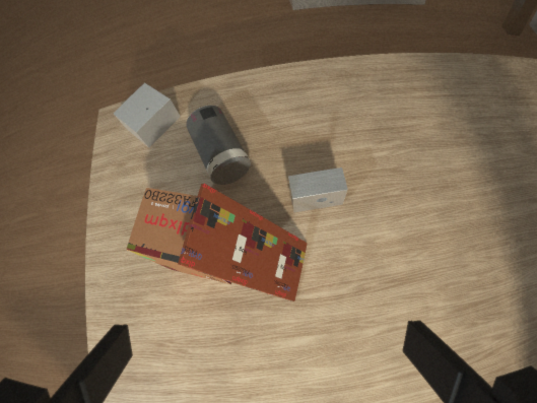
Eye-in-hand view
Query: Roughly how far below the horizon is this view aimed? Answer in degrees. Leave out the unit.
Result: 68
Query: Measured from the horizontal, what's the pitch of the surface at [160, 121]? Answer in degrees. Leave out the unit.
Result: 90
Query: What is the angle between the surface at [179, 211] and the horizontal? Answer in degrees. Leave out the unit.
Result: 0
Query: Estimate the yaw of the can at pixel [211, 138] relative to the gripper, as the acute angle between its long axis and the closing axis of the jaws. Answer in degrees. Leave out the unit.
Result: 65
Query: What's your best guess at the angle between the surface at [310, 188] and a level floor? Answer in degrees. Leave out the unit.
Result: 0
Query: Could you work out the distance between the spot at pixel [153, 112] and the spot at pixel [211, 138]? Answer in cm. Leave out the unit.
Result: 14
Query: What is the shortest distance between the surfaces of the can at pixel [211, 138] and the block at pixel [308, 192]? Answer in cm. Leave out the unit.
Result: 7
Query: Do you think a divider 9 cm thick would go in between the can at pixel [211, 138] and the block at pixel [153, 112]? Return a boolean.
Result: False
